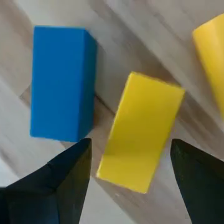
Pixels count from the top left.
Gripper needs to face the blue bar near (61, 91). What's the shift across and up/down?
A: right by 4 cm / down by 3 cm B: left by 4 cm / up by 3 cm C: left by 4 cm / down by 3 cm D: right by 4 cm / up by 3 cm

B: left by 4 cm / up by 3 cm

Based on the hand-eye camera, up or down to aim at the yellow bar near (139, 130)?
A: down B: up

B: up

